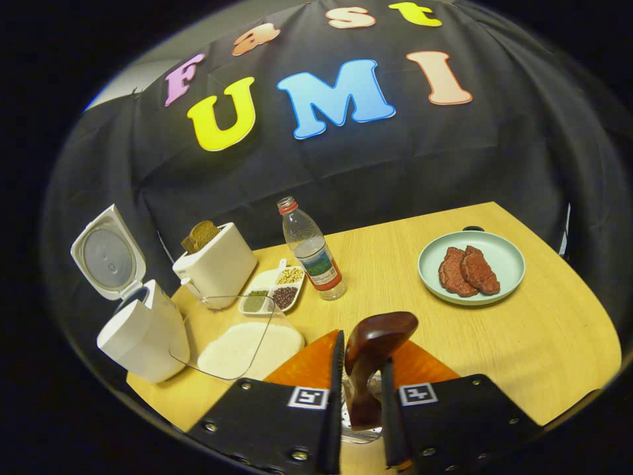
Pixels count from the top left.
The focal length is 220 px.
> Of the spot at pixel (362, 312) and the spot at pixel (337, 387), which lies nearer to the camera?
spot at pixel (337, 387)
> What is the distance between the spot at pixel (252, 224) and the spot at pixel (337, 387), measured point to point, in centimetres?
76.6
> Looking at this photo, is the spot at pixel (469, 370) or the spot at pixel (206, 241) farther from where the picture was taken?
spot at pixel (206, 241)
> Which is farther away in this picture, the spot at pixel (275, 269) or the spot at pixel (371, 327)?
spot at pixel (275, 269)
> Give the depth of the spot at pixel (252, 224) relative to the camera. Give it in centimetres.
78.4
